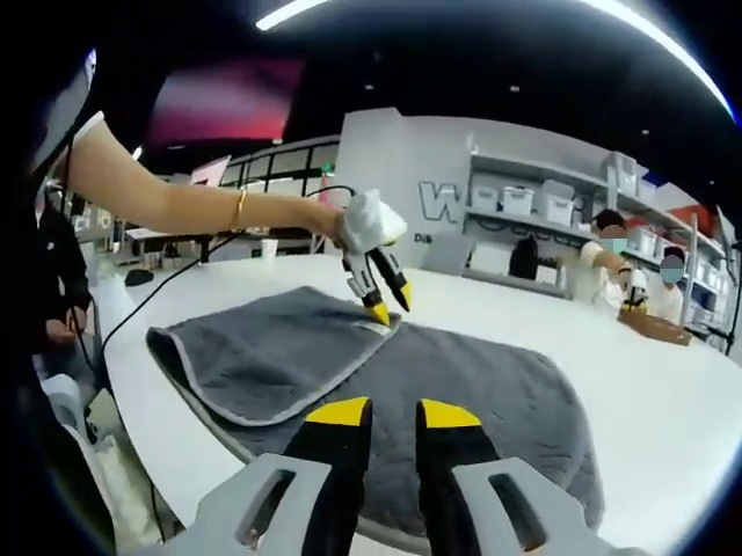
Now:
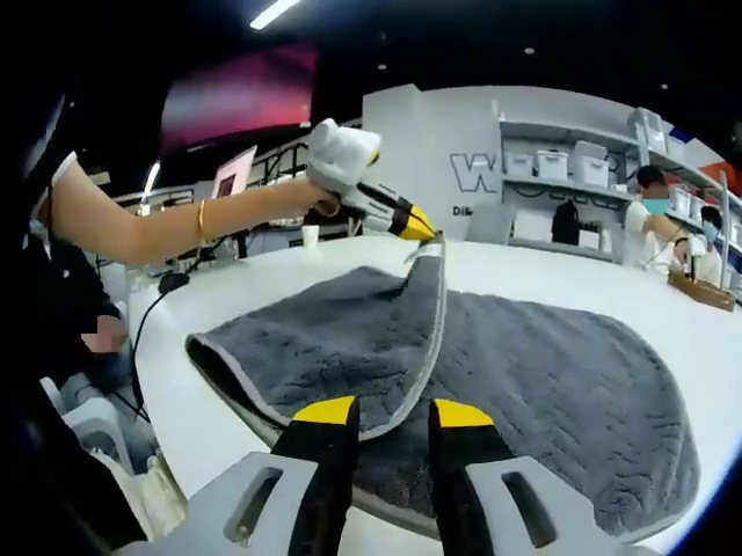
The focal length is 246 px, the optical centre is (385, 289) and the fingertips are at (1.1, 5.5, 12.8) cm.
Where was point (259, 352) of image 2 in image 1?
[213, 353]
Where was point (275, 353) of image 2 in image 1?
[227, 356]
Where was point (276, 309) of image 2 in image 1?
[230, 316]
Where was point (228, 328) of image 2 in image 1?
[186, 327]
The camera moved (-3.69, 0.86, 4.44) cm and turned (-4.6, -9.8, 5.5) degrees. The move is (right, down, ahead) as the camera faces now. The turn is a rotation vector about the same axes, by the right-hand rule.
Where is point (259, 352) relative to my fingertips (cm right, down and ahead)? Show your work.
In image 1: (213, 353)
Lens distortion: too large to triangulate
Depth ≈ 18.2 cm
Right of the camera ≈ -10.6 cm
Down from the camera ≈ 5.3 cm
Offset = (right, down, depth) − fingertips = (-10.6, 5.3, 18.2) − (1.1, 5.5, 12.8) = (-11.7, -0.2, 5.4) cm
Between the fingers? no
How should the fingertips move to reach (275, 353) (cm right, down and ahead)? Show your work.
In image 1: (227, 356)
Lens distortion: too large to triangulate
Depth ≈ 18.4 cm
Right of the camera ≈ -9.1 cm
Down from the camera ≈ 5.4 cm
Offset = (right, down, depth) − fingertips = (-9.1, 5.4, 18.4) − (1.1, 5.5, 12.8) = (-10.2, -0.1, 5.6) cm
Between the fingers? no
